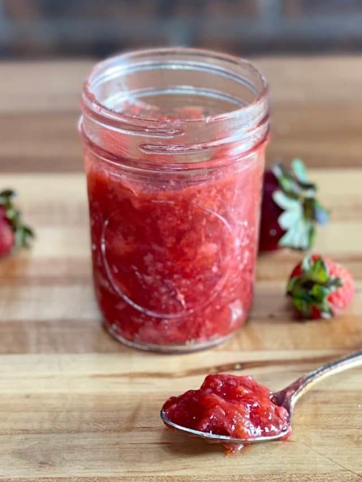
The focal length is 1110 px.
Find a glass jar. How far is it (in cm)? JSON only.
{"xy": [175, 192], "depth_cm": 39.9}
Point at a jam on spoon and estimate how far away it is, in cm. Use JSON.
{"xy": [229, 409], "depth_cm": 38.8}
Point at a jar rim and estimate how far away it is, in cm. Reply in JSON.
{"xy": [170, 121], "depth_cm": 38.9}
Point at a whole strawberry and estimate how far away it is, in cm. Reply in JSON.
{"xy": [289, 208], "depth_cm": 48.7}
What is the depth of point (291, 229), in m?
0.487
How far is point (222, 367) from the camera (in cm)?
43.1
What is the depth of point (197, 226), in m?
0.407
